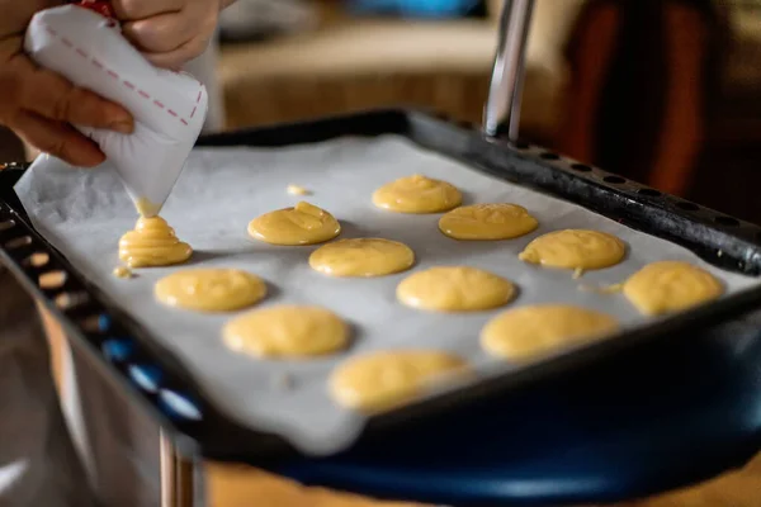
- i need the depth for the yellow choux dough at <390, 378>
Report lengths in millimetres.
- 567 mm
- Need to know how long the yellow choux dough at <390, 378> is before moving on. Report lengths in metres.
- 0.058 m
